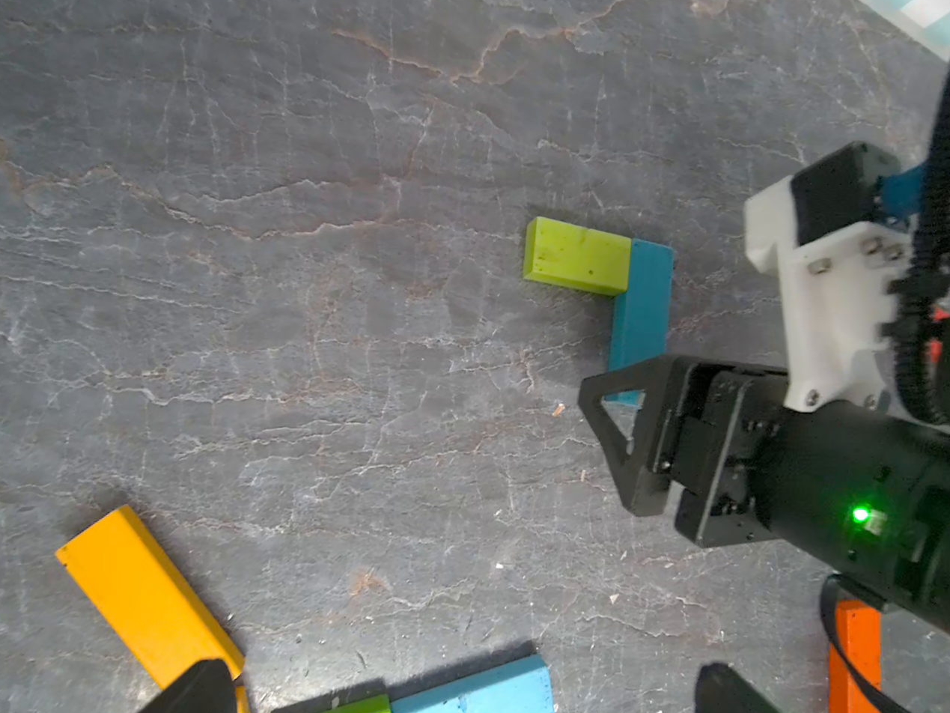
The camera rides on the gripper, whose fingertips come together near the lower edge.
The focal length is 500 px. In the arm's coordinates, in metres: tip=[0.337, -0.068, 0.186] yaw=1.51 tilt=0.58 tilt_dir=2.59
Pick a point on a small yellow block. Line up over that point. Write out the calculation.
Small yellow block: pixel (579, 258)
Spot straight below the gripper: (361, 525)
Error right in the image ≈ 0.119 m
Error up in the image ≈ 0.135 m
Image right, in the arm's axes = (cos(yaw), sin(yaw)) = (cos(1.51), sin(1.51)) = (0.061, 0.998)
Image up, in the arm's axes = (-sin(yaw), cos(yaw)) = (-0.998, 0.061)
Move = error right × image right + error up × image up = 0.119 × (0.061, 0.998) + 0.135 × (-0.998, 0.061) = (-0.127, 0.127) m
Goal = tip + move = (0.337, -0.068) + (-0.127, 0.127) = (0.210, 0.059) m
Length of the move = √((-0.127)² + 0.127²) = 0.180 m
Lined up already (within 0.02 m)? 0.180 ≥ 0.02, so no
